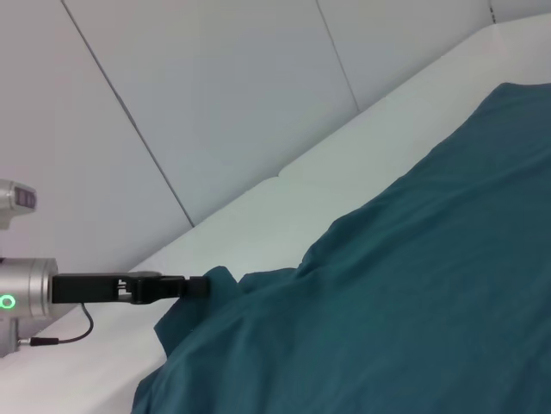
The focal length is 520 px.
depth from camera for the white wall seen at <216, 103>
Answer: 32.5 inches
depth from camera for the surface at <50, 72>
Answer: 27.6 inches
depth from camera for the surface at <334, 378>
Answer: 15.4 inches
